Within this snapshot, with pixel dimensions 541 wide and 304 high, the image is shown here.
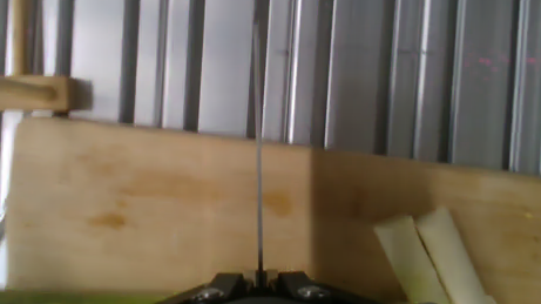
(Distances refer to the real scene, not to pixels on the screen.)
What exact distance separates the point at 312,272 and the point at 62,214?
5.82 inches

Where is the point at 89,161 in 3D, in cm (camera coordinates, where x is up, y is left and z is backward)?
(-0.5, 10.4, -30.6)

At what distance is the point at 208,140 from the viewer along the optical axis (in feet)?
1.01

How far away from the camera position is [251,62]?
1.058 ft

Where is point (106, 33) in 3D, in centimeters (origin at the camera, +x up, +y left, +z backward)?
(7.2, 10.0, -32.0)

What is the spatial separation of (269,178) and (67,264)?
0.413ft

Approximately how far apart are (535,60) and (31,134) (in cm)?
30.3

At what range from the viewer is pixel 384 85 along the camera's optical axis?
0.32 m

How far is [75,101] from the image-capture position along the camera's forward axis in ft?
1.05

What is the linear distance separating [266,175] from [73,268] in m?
0.12

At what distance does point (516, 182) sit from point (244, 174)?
0.517ft

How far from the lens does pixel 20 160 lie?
1.002ft

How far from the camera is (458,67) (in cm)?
32.4

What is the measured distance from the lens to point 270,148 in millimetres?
308

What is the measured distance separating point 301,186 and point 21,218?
16.1cm

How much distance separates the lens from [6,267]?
310 millimetres

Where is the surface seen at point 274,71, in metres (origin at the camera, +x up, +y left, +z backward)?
(0.050, -0.002, -0.323)

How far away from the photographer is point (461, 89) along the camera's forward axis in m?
0.32
